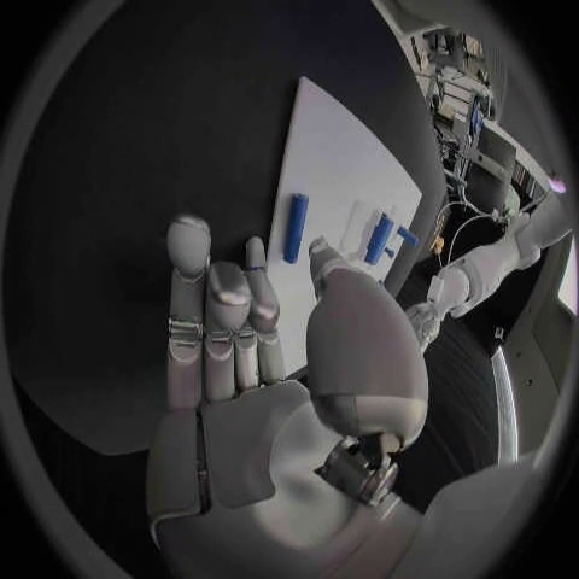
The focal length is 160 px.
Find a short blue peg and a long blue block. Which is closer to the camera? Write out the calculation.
Short blue peg: at (294, 228), depth: about 13.1 cm
Long blue block: at (380, 237), depth: about 19.5 cm
Depths: 13.1 < 19.5
Answer: short blue peg
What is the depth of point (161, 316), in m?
0.122
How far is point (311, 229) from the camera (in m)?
0.162
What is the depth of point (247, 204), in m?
0.118
